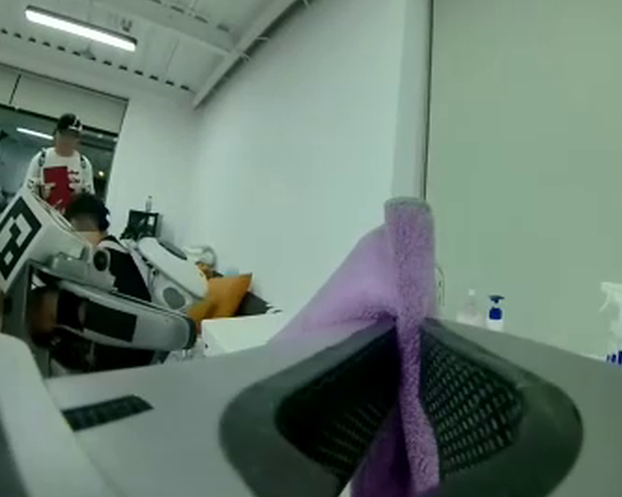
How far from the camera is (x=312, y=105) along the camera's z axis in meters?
1.396

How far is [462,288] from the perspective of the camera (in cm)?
87.9

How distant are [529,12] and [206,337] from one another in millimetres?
1529

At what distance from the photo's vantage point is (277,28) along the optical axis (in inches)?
80.48

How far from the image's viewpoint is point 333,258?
3.883 ft

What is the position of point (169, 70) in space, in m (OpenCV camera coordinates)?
(-2.046, -2.184, 3.346)

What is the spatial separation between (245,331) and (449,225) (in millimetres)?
738

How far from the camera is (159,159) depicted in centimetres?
391.7

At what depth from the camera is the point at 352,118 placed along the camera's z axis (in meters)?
1.123

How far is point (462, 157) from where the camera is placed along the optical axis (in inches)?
33.87

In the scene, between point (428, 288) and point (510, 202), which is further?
point (510, 202)

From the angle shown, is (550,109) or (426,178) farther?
(426,178)

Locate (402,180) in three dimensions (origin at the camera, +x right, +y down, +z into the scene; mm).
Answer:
(322, -242, 958)

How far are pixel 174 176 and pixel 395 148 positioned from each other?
3.880m

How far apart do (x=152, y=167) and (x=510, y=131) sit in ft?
14.278

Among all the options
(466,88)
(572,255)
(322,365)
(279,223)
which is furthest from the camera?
(279,223)

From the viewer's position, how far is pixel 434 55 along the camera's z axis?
945 mm

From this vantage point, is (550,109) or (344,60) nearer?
(550,109)

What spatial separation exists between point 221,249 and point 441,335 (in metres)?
2.443

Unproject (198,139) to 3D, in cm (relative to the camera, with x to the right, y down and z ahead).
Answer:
(-156.9, -137.9, 373.1)

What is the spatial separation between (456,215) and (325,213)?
0.562m

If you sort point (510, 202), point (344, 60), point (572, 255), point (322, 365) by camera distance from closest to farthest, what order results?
point (322, 365)
point (572, 255)
point (510, 202)
point (344, 60)

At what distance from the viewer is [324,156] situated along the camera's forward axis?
127.5 cm
